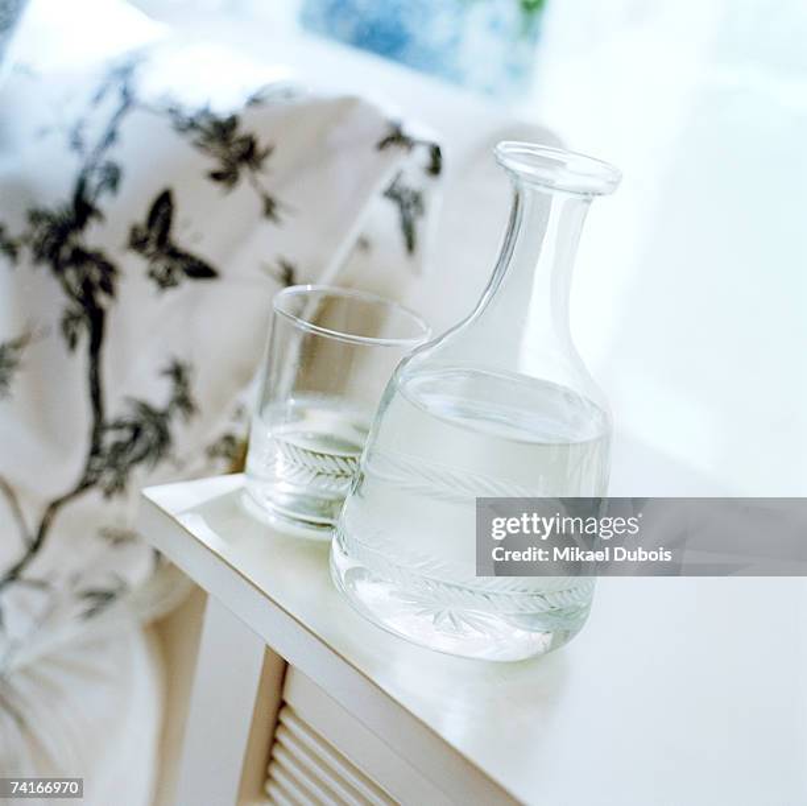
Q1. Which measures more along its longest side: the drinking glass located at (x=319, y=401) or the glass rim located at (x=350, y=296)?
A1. drinking glass

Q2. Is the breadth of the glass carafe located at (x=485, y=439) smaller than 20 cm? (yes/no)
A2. yes

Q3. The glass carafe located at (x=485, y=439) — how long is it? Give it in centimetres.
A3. 20.9

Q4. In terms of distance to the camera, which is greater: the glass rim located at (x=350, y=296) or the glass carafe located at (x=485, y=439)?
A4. glass rim

